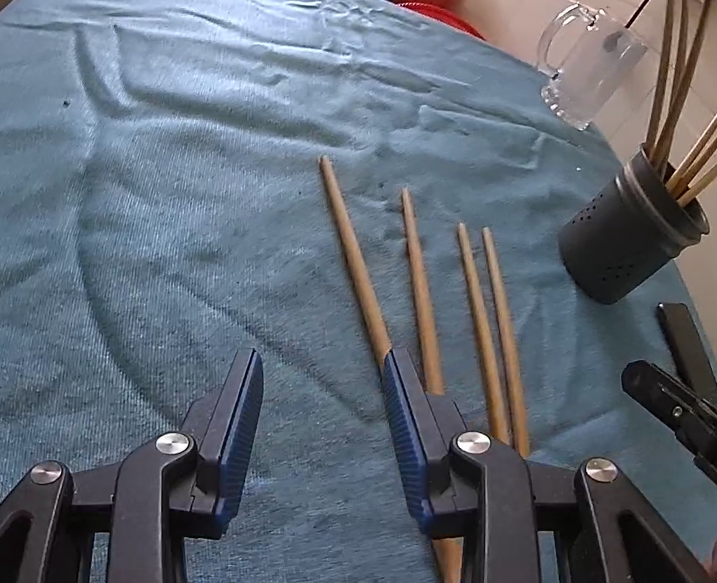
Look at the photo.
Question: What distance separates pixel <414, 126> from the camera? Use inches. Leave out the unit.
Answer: 12.0

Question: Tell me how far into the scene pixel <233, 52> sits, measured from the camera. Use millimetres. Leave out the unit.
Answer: 266

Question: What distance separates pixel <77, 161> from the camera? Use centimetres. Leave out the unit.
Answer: 17.2

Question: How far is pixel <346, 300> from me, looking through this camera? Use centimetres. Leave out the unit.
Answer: 20.0

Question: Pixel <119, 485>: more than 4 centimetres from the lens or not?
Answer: Yes.

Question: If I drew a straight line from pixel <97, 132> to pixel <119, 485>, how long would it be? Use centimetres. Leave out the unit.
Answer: 19.4

